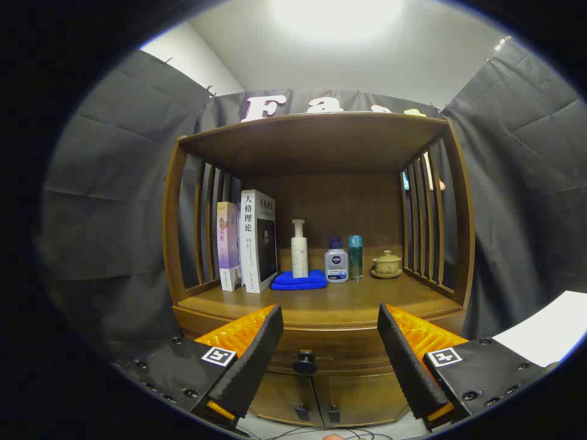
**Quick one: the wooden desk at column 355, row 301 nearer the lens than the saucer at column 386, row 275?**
yes

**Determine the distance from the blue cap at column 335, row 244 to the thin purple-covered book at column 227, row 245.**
0.268 meters

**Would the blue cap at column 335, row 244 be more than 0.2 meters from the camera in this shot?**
yes

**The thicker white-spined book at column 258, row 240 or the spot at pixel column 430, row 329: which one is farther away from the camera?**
the thicker white-spined book at column 258, row 240

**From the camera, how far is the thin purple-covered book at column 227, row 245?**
0.450 meters

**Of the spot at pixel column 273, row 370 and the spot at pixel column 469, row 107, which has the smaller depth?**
the spot at pixel column 273, row 370

